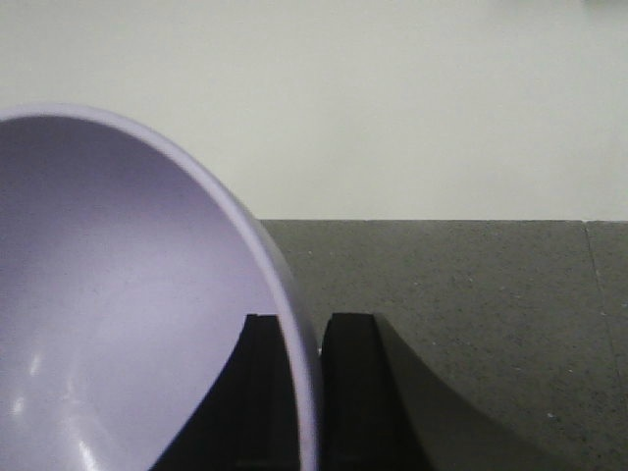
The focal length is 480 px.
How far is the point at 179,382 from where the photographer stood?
0.150 meters

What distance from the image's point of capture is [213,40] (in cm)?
64.8

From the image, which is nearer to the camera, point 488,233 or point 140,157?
point 140,157

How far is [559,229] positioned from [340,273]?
0.272 m

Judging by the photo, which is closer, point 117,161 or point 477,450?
point 477,450

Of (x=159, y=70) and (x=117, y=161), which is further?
(x=159, y=70)

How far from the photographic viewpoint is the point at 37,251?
5.87 inches

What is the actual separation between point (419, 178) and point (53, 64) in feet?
1.917

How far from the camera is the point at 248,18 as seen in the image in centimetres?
61.6

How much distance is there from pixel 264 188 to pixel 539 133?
0.383m

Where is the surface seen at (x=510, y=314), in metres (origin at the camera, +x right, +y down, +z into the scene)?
(0.195, 0.095, 0.488)

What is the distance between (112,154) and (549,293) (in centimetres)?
48.5

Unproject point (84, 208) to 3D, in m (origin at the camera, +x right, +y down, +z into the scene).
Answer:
(-0.068, -0.003, 0.144)

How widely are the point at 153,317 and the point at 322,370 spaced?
79 millimetres

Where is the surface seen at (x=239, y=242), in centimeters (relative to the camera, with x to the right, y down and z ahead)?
(-2.1, 0.6, 13.3)

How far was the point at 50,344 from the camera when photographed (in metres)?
0.156

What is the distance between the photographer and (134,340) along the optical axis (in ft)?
0.509

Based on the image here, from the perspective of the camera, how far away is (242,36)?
632mm

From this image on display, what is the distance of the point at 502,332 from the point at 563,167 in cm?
23.1

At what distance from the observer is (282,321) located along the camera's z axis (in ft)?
0.294

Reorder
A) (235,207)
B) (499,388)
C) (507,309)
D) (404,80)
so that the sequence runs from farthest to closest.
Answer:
(404,80) → (507,309) → (499,388) → (235,207)

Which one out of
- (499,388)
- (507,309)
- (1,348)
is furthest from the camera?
(507,309)

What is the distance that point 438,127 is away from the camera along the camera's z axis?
60.4 cm
